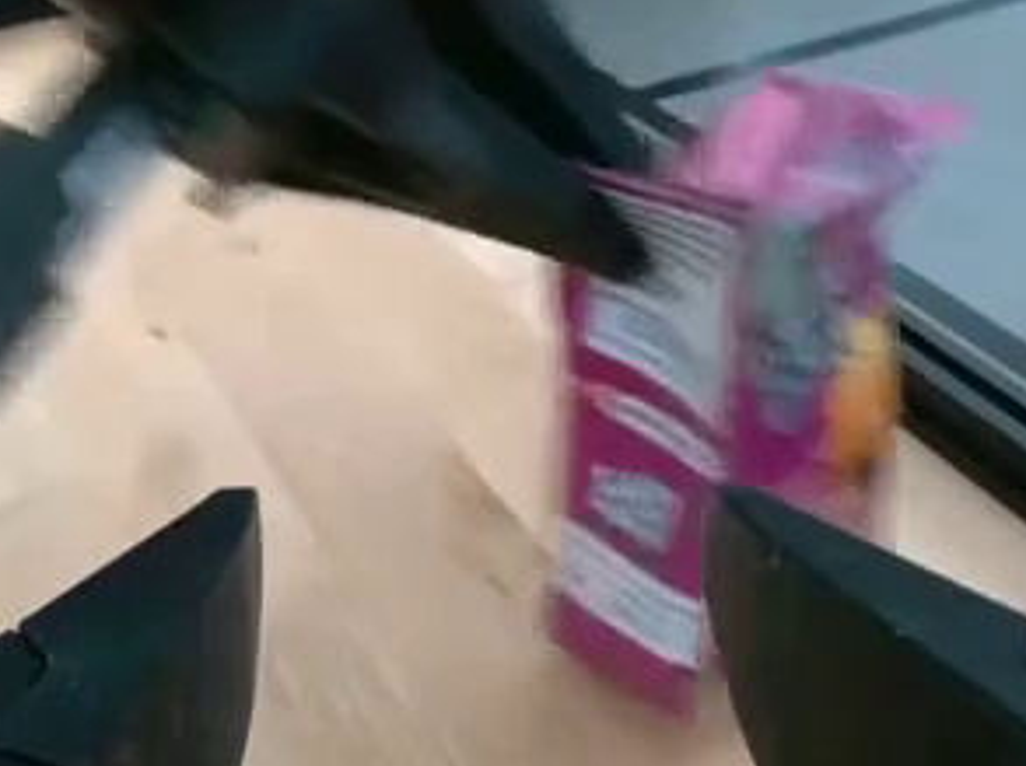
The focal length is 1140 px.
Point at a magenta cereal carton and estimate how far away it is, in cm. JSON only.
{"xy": [733, 365], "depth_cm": 19.0}
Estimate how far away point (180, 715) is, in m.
0.077
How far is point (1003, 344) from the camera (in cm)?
163.9
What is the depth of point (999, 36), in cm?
243.0
